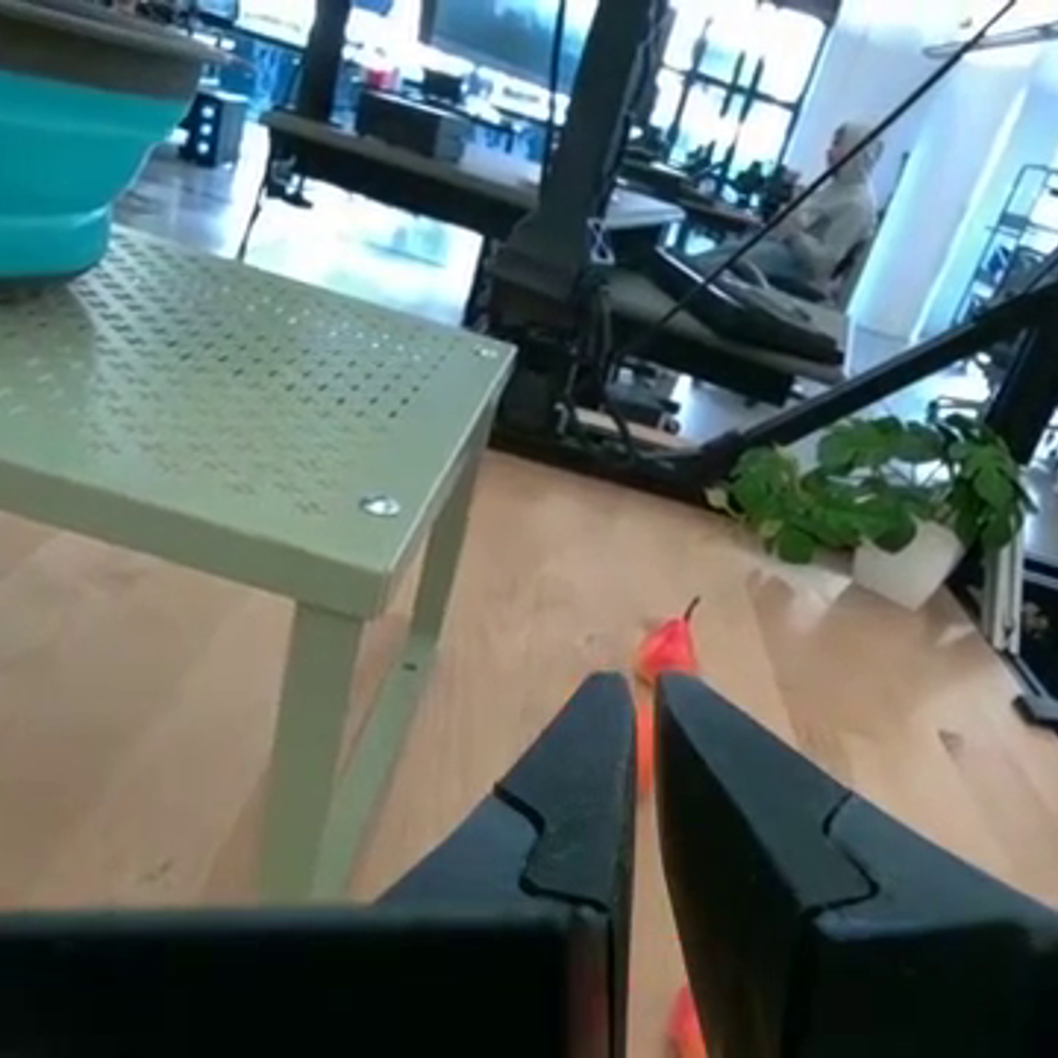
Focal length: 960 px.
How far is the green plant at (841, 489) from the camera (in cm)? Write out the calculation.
Actual span: about 21.5 cm
Endpoints: (712, 499), (1017, 476)
Apparent span = sqrt((1017 - 712)^2 + (499 - 476)^2) = 306 px
Distance from the camera = focal length * actual span / apparent span = 960 * 21.5 / 306 = 67.5 cm
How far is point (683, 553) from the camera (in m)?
0.66
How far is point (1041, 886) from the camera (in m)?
0.42
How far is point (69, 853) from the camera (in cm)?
29.5
